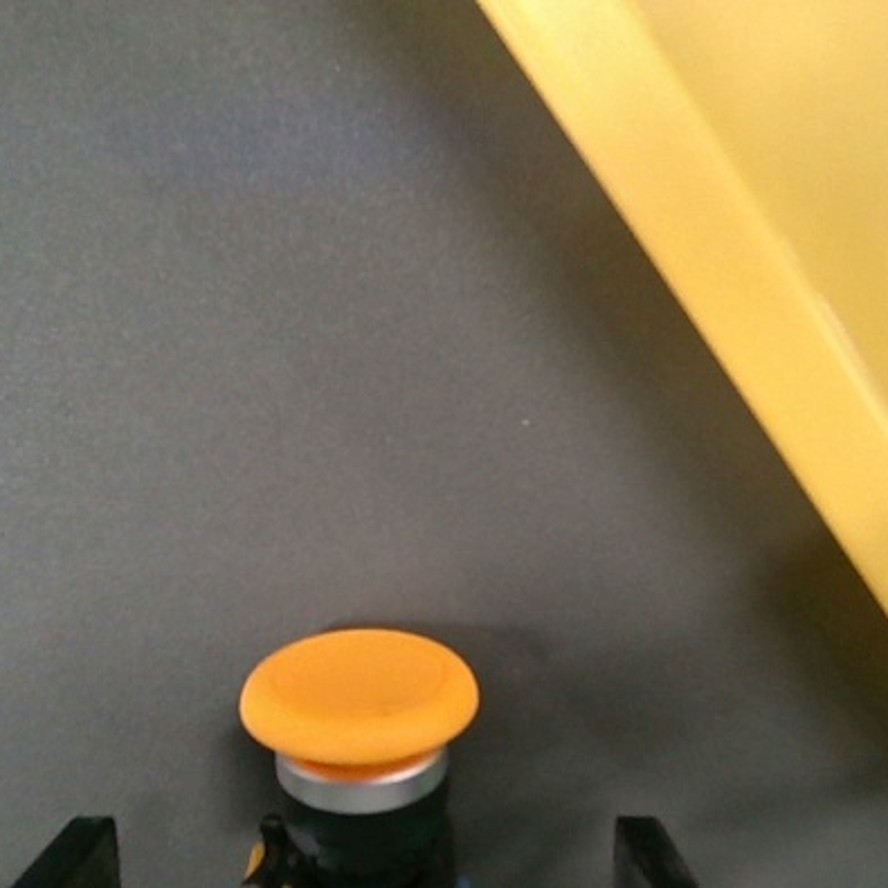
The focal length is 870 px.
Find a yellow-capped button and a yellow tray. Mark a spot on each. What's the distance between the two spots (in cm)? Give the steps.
Yellow-capped button: pixel (347, 698), depth ≈ 14.0 cm
Yellow tray: pixel (866, 189), depth ≈ 14.0 cm
Gap in the image plane ≈ 11.7 cm
Depth gap = 14.0 − 14.0 = 0.0 cm
Total distance = √(gap in the image plane² + depth gap²) = √(11.7² + 0.0²) = 11.7 cm
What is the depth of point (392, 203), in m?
0.144
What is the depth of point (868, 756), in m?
0.167
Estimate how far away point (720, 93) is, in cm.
13.6
